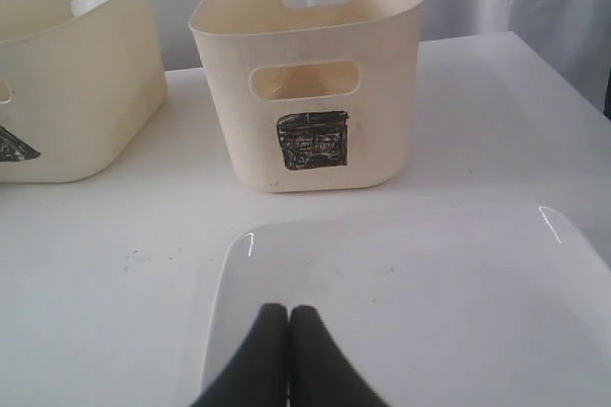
**Figure out whether the white plate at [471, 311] lies left or right of the hand.**
right

**How far forward until the jaws are level with the white plate? A rough figure will do.**
17 cm

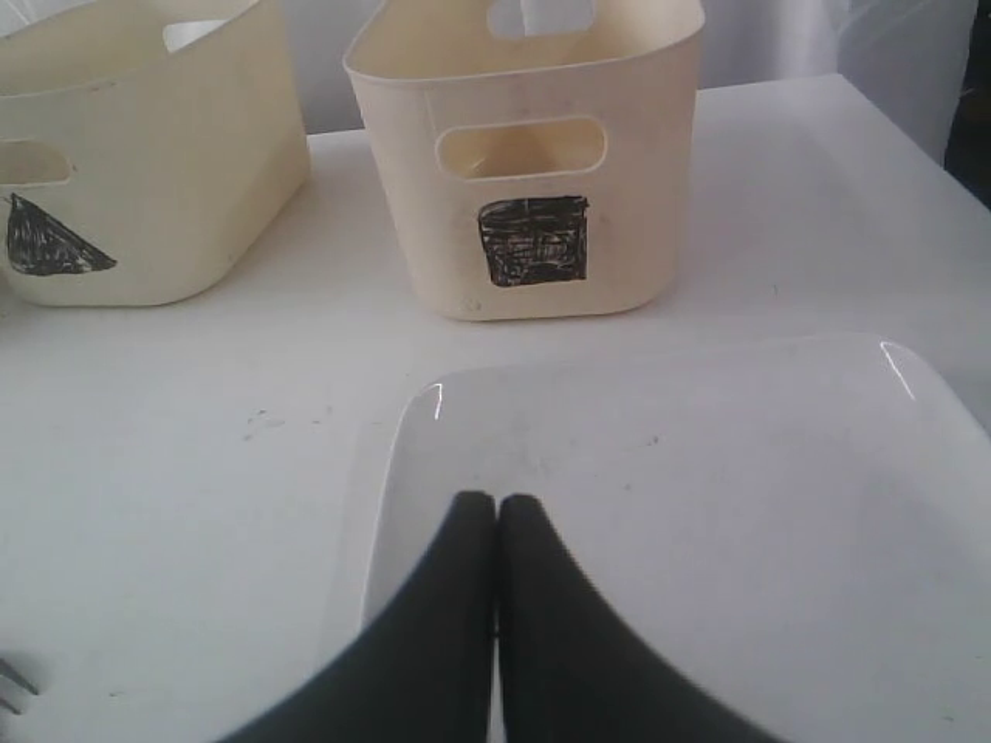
**Figure out whether the white plate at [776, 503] lies left or right of the hand.**
right

**How far forward until the jaws are level with the white plate? A rough figure will do.**
17 cm

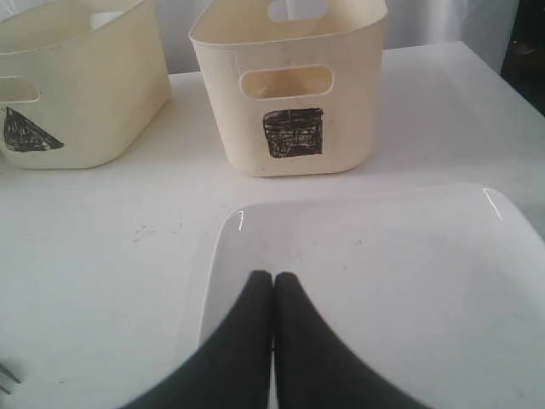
**Figure out whether the white plate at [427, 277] lies left or right of the hand.**
right

**How far forward until the jaws are level with the white plate? A rough figure will do.**
17 cm

